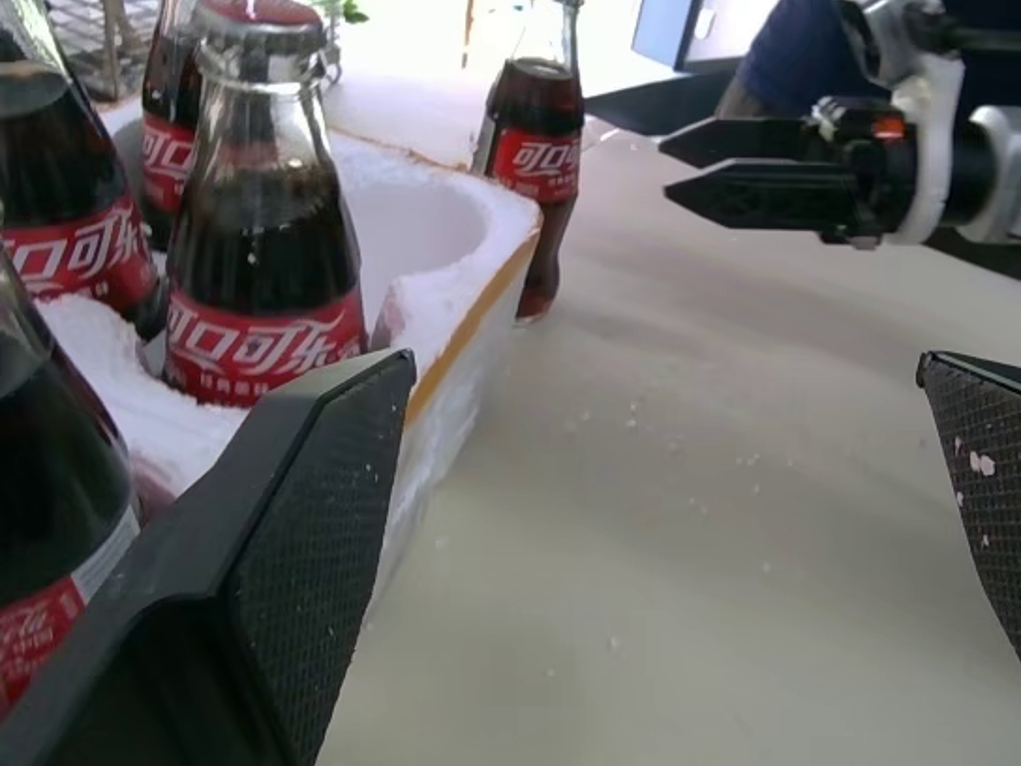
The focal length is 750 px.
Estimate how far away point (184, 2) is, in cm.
25.6
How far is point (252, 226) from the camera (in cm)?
18.6
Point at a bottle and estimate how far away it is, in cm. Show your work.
Pixel: (265, 241)
Edge pixels: (183, 196), (346, 202)
Apparent span = √((346 - 183)² + (202 - 196)²) = 163 px
Physical span ≈ 4.1 cm
Depth = focal length × physical span / apparent span = 750 × 4.1 / 163 = 18.9 cm
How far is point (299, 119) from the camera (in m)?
0.183
